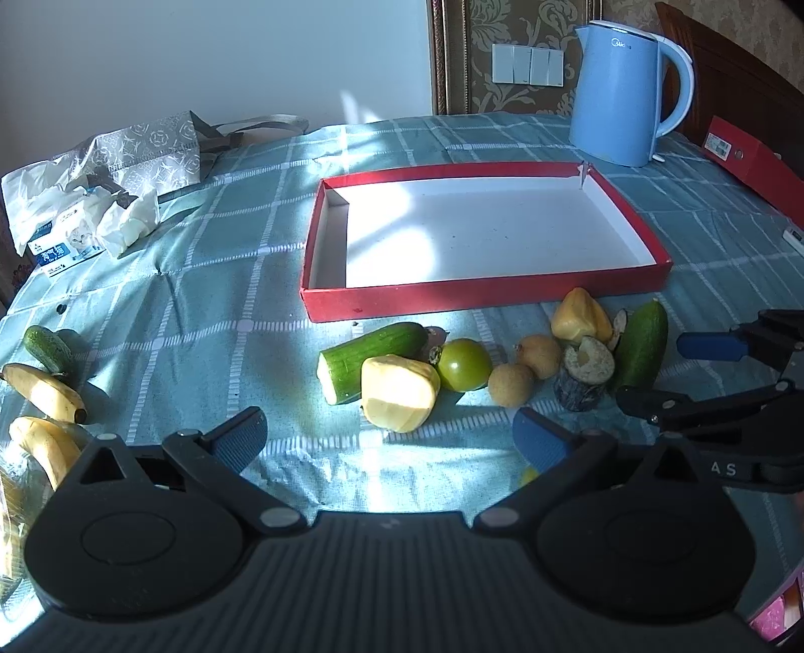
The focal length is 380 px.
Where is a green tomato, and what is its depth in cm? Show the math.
Location: (465, 364)
Opposite edges: (451, 341), (474, 391)
Size in the image = √((474 − 451)² + (391 − 341)²) = 55 px
Real size ≈ 3.3 cm
Depth = focal length × real size / size in the image = 380 × 3.3 / 55 = 22.8 cm
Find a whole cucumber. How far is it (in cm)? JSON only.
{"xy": [641, 347], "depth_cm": 18.8}
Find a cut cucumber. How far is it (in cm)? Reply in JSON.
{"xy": [372, 352], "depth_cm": 22.2}
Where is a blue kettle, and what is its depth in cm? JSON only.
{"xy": [623, 96], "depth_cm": 40.8}
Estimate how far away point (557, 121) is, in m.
0.600
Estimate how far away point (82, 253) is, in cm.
39.1
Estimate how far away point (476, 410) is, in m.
0.221
